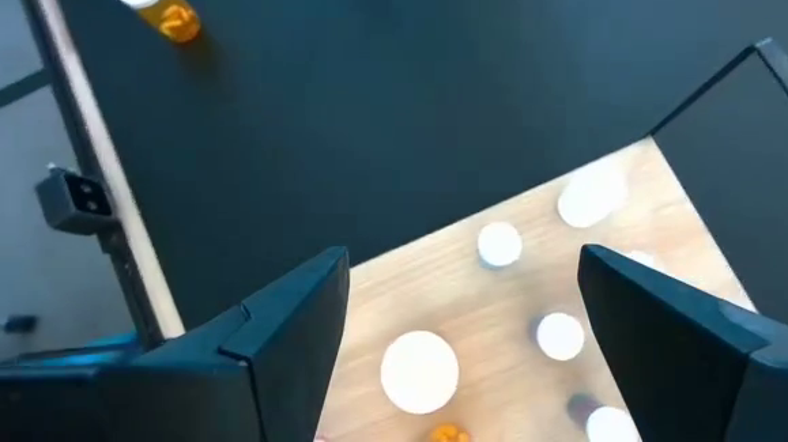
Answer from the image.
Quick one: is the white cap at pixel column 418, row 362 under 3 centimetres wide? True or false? false
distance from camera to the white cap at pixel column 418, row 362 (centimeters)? 26.1 centimetres
